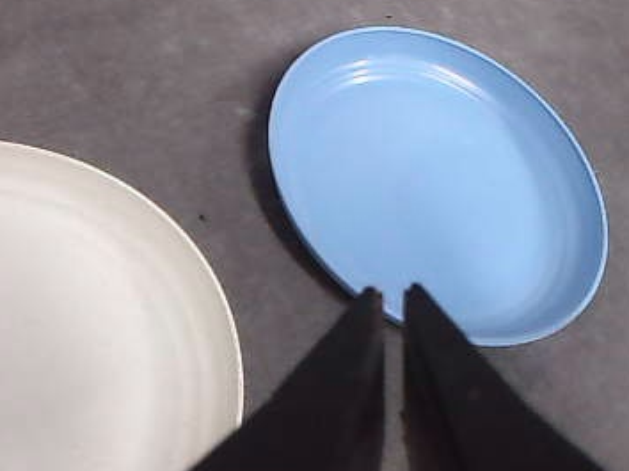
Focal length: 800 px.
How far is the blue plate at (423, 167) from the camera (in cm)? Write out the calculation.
Actual size ≈ 19.7 cm
Edges: (281, 83), (596, 289)
Size in pixels = √((596 - 281)² + (289 - 83)²) = 376 px
Distance from the camera = focal length × actual size / size in pixels = 800 × 19.7 / 376 = 41.9 cm
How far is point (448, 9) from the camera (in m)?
0.560
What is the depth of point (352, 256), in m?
0.393
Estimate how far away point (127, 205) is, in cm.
35.1
